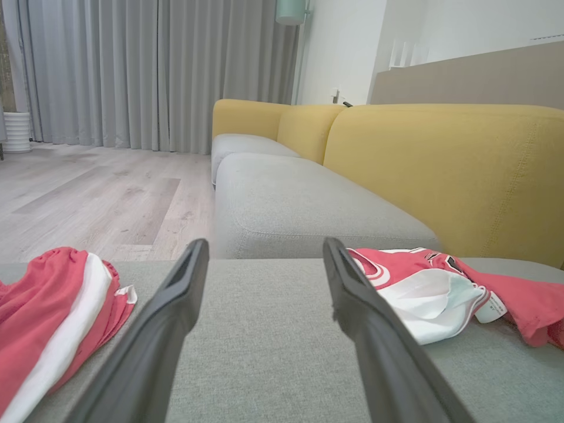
The distance between the lens and the surface at (127, 143) is 10.8 ft.
The distance between the lens and the surface at (40, 171) is 6.4 ft.
The distance between the lens and the small white tag located at (488, 305) is 1.0 ft.
The distance between the lens and the surface at (242, 256) is 2.0 ft.
The distance between the lens and the surface at (22, 82) is 9.3 ft.
